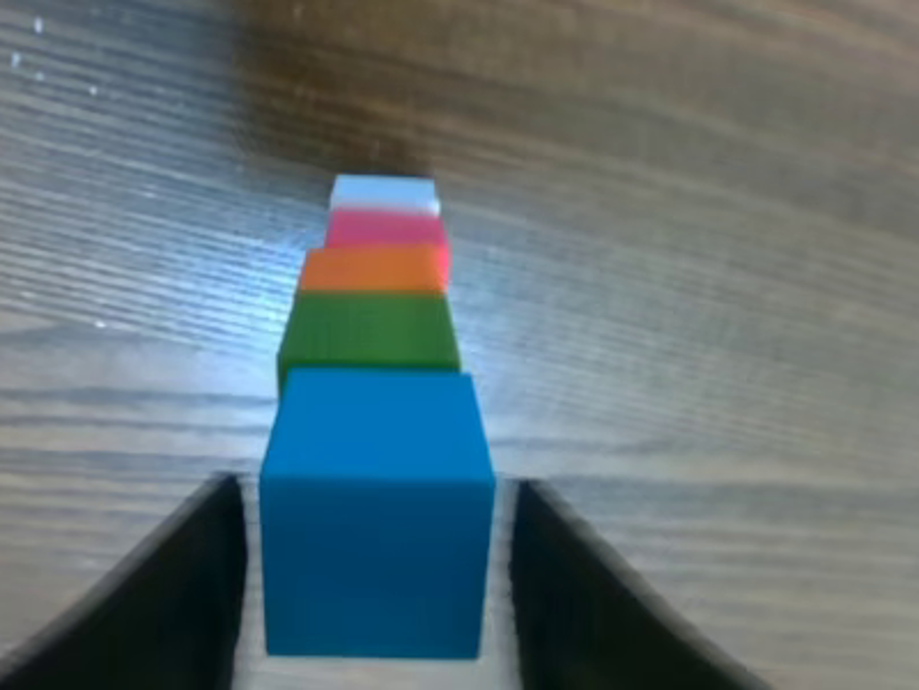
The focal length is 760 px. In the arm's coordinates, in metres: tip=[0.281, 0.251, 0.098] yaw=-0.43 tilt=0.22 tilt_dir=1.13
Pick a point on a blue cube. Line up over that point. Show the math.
Blue cube: pixel (375, 484)
Going straight down, the gripper lands at: (378, 515)
Error right in the image ≈ 0.000 m
Error up in the image ≈ 0.013 m
Image right, in the arm's axes = (cos(yaw), sin(yaw)) = (cos(-0.43), sin(-0.43)) = (0.909, -0.417)
Image up, in the arm's axes = (-sin(yaw), cos(yaw)) = (0.417, 0.909)
Move = error right × image right + error up × image up = 0.000 × (0.909, -0.417) + 0.013 × (0.417, 0.909) = (0.005, 0.012) m
Goal = tip + move = (0.281, 0.251) + (0.005, 0.012) = (0.286, 0.263) m
Length of the move = √(0.005² + 0.012²) = 0.013 m
Already lined up (within 0.02 m)? 0.013 < 0.02, so yes
